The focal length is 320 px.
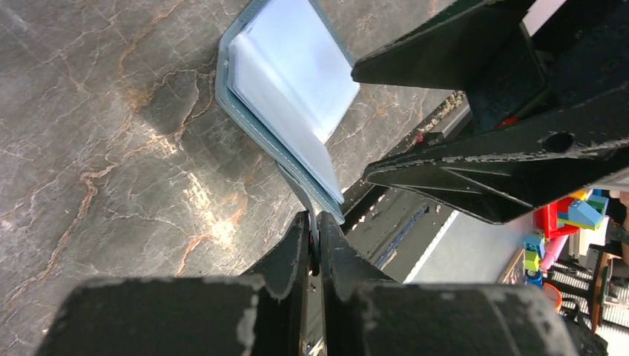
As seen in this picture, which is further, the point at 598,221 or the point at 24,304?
the point at 598,221

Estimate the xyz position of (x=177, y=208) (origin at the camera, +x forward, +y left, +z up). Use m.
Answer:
(0.184, 0.082, -0.016)

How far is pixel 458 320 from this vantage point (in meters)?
0.03

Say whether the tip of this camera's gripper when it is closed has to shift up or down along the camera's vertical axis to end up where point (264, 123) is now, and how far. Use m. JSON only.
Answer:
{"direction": "up", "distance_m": 0.043}

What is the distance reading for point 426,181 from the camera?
15.8 cm

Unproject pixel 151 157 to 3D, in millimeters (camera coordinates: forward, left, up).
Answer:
(172, 90, 12)

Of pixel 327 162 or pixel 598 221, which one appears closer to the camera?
pixel 327 162

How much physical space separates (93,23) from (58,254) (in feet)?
0.36

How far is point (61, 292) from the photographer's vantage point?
151 mm

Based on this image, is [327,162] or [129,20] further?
[327,162]

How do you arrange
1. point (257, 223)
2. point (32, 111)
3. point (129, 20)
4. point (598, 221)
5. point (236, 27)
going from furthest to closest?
point (598, 221) > point (257, 223) > point (236, 27) > point (129, 20) > point (32, 111)

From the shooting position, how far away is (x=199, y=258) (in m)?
0.20

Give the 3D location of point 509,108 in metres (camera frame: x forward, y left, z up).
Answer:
(0.172, -0.102, 0.038)

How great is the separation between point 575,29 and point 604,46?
0.03 meters

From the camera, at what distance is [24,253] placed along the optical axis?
0.460ft

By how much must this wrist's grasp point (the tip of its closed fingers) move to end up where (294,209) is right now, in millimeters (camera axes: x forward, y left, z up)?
(95, 17, -4)

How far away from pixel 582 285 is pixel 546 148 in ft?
12.04

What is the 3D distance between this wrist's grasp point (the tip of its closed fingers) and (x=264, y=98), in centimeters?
6.6

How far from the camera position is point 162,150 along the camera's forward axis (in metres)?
0.17

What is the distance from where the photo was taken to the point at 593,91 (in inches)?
5.15

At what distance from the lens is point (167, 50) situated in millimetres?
170

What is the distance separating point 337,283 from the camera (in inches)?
2.82

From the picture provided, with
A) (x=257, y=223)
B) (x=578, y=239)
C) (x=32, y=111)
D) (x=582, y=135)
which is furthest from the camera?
(x=578, y=239)

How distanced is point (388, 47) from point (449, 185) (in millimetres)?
82

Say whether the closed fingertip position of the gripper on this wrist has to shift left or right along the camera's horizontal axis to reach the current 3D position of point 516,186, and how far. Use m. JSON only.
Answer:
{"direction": "right", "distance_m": 0.095}

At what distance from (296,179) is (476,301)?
129 mm

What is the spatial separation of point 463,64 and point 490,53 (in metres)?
0.01
